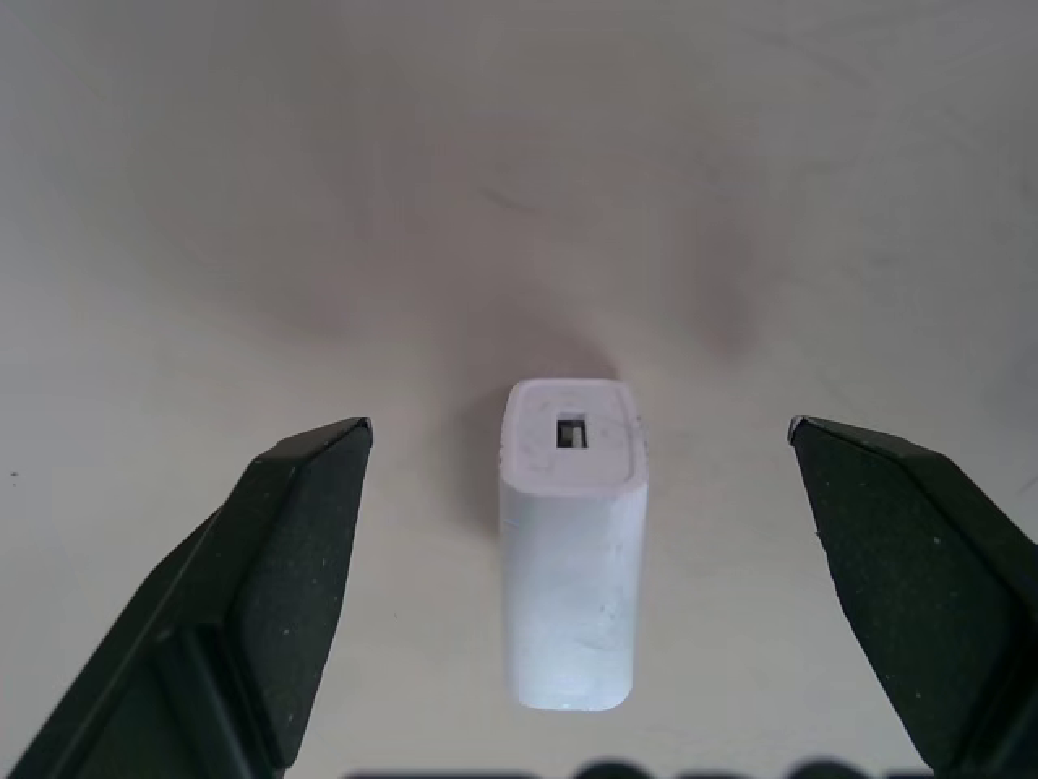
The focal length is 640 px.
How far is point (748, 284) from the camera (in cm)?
10.5
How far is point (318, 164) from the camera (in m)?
0.099
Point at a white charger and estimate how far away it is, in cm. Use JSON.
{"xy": [570, 537], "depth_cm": 9.5}
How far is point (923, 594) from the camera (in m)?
0.071
